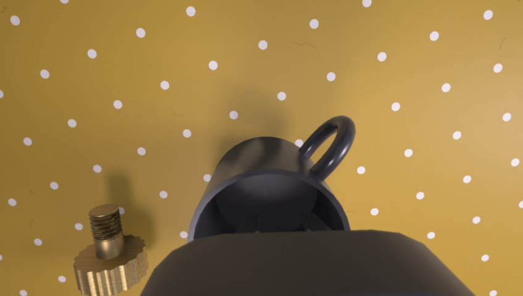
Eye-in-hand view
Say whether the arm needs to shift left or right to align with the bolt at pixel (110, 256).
left
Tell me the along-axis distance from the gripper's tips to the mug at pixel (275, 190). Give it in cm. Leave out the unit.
7.2
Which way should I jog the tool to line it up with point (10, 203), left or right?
left
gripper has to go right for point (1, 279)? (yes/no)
No
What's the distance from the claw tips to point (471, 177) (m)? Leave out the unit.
0.175
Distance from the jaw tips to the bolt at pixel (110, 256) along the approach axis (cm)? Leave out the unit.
4.4
